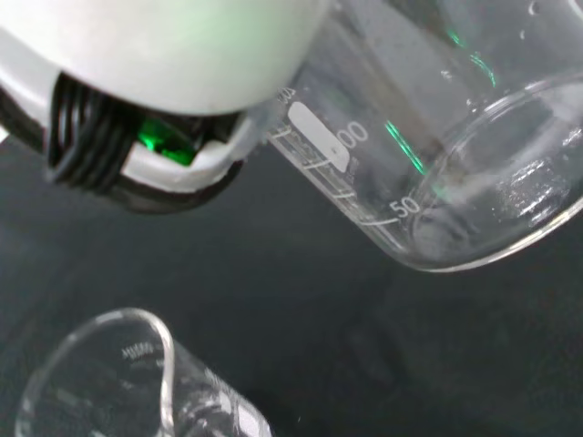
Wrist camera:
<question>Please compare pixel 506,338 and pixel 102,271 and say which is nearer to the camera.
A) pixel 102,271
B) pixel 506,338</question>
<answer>B</answer>
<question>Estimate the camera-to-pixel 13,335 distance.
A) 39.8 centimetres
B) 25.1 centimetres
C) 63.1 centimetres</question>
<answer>A</answer>
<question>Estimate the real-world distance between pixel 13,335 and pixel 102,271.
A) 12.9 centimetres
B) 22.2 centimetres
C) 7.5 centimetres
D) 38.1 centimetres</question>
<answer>C</answer>
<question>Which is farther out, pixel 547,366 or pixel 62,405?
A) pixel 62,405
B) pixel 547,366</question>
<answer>A</answer>
